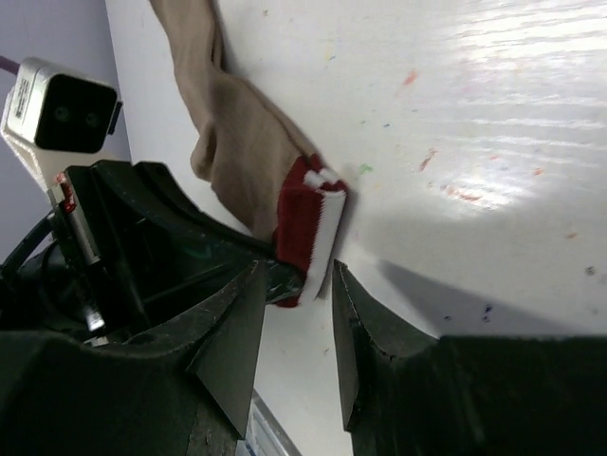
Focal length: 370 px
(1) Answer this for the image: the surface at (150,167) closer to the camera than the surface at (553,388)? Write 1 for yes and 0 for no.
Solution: 0
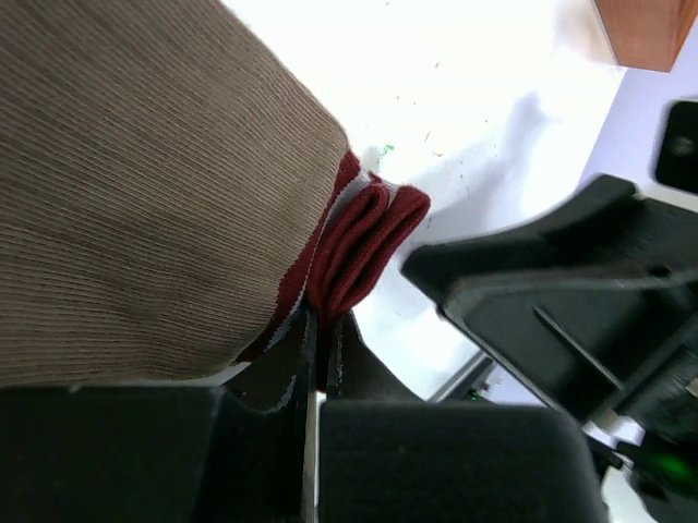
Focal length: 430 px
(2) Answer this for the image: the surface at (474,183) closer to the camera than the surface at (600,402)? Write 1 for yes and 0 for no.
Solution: 0
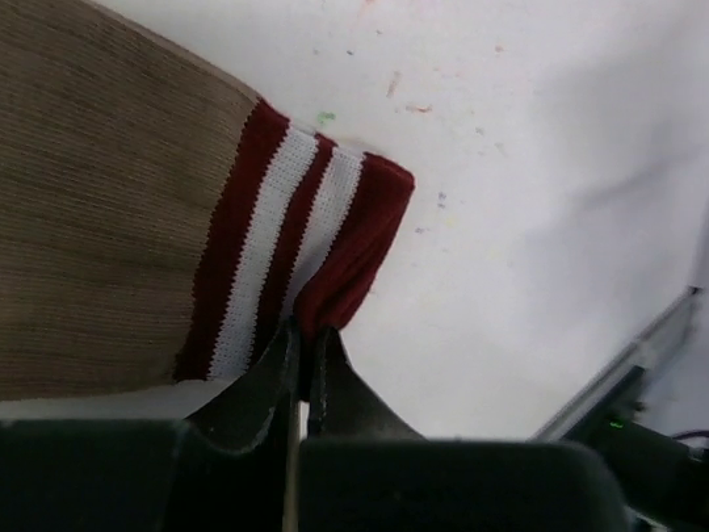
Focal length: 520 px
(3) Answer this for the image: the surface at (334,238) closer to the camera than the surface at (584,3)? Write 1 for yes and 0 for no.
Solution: 1
